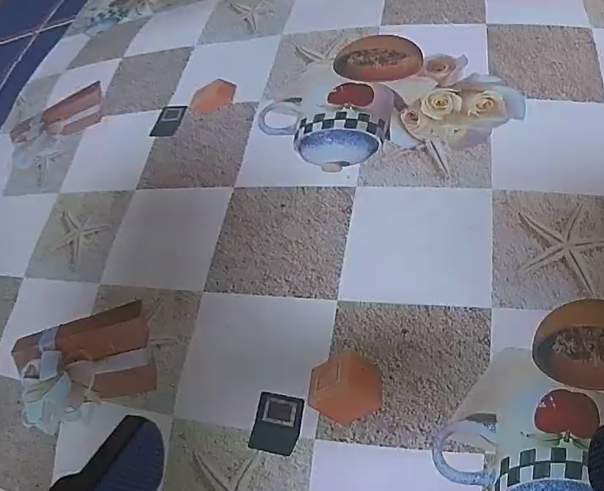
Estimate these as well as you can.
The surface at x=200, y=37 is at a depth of 0.35 m.
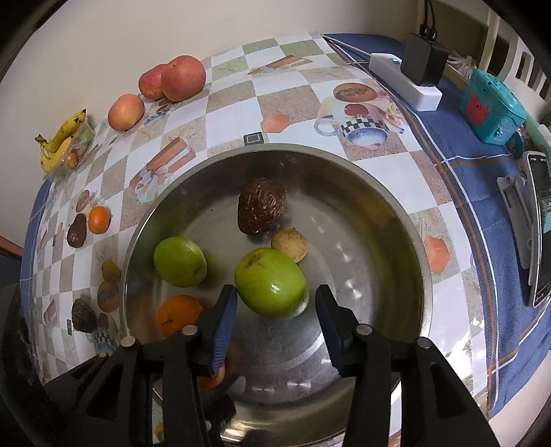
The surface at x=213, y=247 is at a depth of 0.17 m.
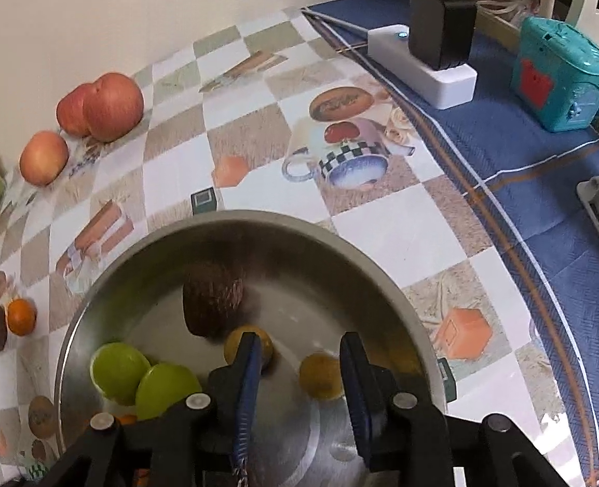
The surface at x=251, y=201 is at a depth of 0.22 m.
